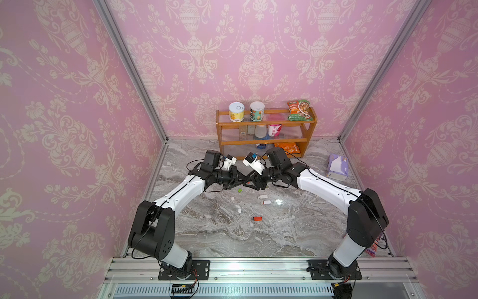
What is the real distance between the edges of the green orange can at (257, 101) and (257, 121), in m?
0.098
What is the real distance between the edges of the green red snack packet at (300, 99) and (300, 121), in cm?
12.4
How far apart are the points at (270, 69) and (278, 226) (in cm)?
75.4
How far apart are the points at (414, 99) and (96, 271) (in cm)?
141.2
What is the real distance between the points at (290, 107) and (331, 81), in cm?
26.6
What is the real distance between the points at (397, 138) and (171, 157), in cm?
117.1
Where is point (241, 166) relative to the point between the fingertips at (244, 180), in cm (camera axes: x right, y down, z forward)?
-1.3, -6.9, -6.4
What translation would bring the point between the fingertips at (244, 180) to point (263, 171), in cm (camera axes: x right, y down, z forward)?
7.5, -4.7, -7.1
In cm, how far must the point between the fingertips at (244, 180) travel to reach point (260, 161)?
13.3
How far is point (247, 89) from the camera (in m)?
0.988
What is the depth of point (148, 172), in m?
1.083
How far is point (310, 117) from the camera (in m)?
0.886
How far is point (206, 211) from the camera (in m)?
0.915
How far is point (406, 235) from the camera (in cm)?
78.2
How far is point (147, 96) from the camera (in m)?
1.006
